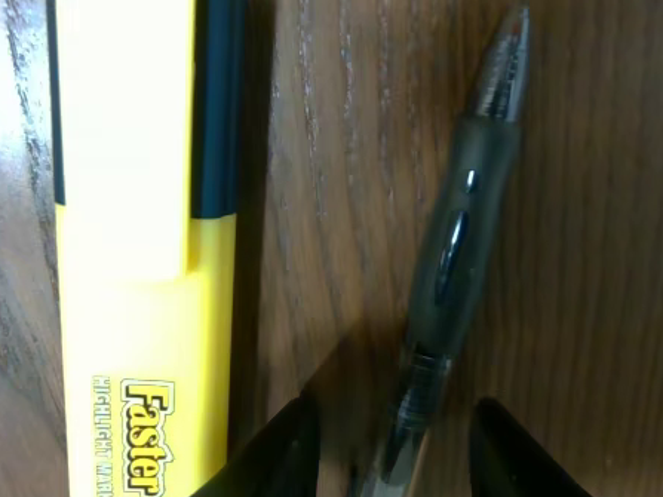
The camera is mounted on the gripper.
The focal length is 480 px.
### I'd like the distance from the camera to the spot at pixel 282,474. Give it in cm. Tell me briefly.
About 7.3 cm from the camera.

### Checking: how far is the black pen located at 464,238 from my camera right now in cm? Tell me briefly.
Looks like 8.1 cm.

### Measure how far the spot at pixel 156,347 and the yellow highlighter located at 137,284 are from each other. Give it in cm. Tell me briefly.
Best guess: 1.1 cm.

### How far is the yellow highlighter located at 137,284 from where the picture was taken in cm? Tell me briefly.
Maybe 7.3 cm.

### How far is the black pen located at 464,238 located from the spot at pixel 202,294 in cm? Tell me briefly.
They're about 4.4 cm apart.

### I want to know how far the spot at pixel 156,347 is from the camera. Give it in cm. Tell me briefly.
7.6 cm from the camera.

